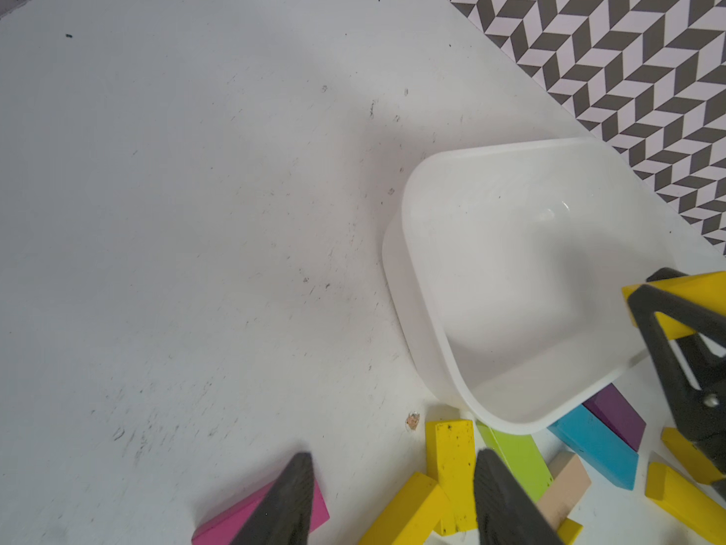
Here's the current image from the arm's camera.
- Sweeping sideways from the photo's centre, which direction gets you to the edge without ever passing the pink block at (216, 525), left or right?
(A) right
(B) left
- A
- Does the right side of the frame lie nearer to the pink block at (216, 525) than the left side does?
(A) no
(B) yes
- A
